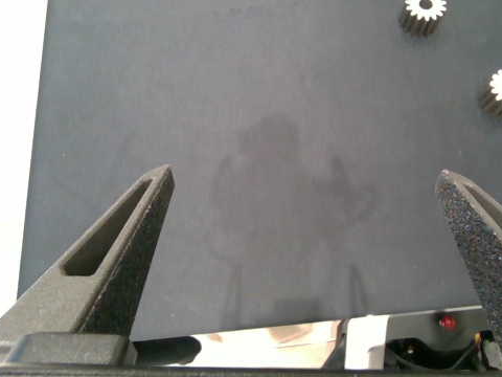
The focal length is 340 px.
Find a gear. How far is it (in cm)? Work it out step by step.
Location: (421, 20)
Endpoints: (398, 17), (441, 17)
Size in pixels = 441 - 398 = 43 px
Actual size ~ 4.4 cm
Distance = focal length * actual size / size in pixels = 340 * 4.4 / 43 = 34.8 cm
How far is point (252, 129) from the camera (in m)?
0.358
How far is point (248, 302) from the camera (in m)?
0.312
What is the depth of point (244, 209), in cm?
33.6
